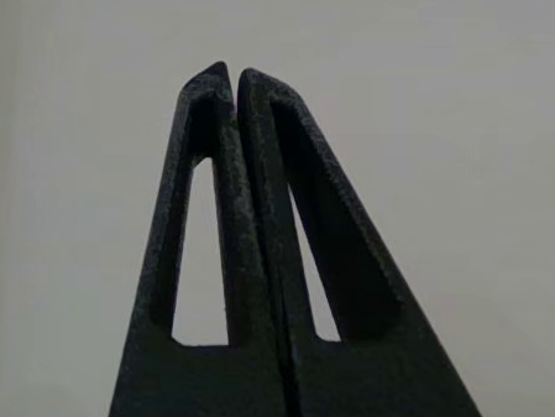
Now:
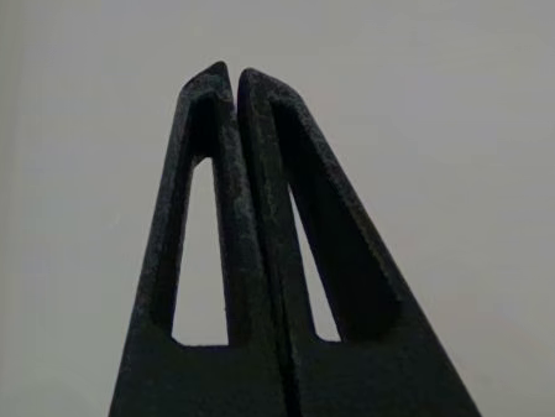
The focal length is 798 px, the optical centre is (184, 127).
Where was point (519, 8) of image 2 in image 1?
[516, 6]
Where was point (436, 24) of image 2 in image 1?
[433, 23]
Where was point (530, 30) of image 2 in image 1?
[527, 28]
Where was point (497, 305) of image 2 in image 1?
[494, 302]
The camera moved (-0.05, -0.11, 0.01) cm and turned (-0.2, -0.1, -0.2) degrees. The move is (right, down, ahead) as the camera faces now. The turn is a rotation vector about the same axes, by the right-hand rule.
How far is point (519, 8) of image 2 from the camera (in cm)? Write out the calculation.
Same point in image 1: (516, 6)
Lens distortion: small
Corrected for the turn = (516, 6) rotated by (0.2, 0.1, 0.2) degrees = (518, 4)
Disparity in y = 4 - 8 = -4 px, too small to triangulate
Depth by eye ~ 26.8 cm
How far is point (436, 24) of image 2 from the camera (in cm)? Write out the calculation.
Same point in image 1: (433, 23)
Lens distortion: small
Corrected for the turn = (433, 23) rotated by (0.2, 0.1, 0.2) degrees = (435, 21)
Disparity in y = 21 - 24 = -3 px, too small to triangulate
Depth by eye ~ 26.7 cm
